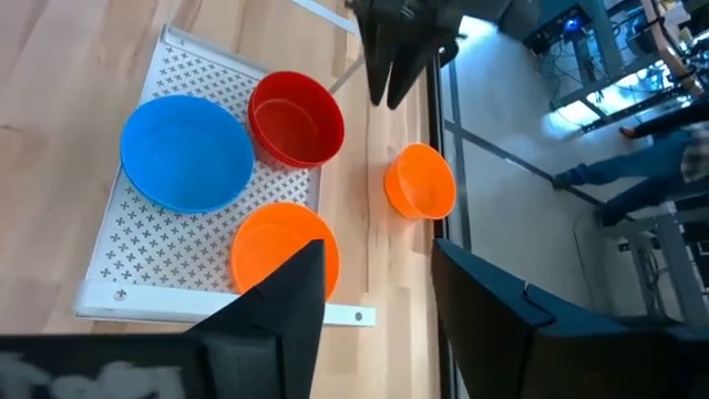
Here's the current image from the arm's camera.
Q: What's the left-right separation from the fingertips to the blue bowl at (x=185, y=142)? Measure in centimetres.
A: For the blue bowl: 18.9 centimeters left.
